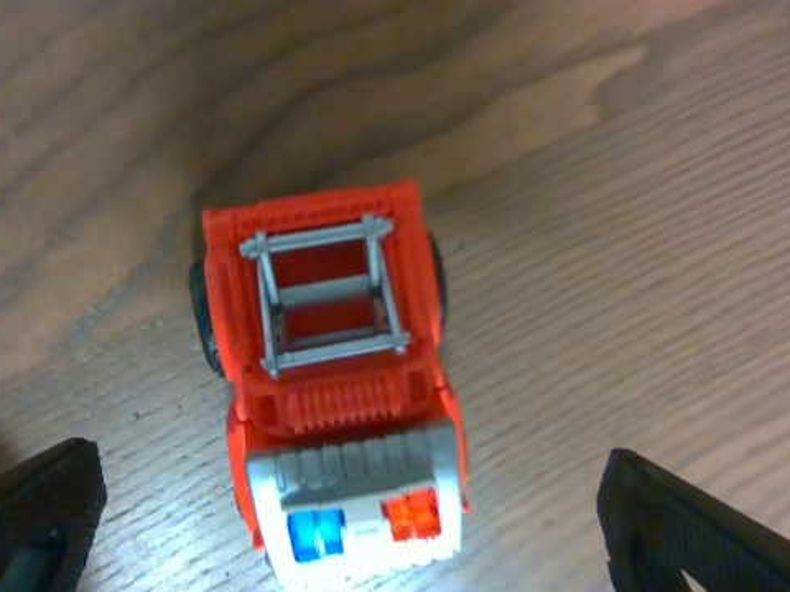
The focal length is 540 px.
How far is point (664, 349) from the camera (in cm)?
17.2
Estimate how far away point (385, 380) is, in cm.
10.2
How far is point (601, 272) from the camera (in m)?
0.17
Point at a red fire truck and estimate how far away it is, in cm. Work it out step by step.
Location: (331, 411)
Edges: (231, 406), (444, 371)
Size in pixels = √((444 - 231)² + (406 - 371)²) = 216 px
True size ≈ 4.3 cm
Depth = focal length × true size / size in pixels = 540 × 4.3 / 216 = 10.8 cm
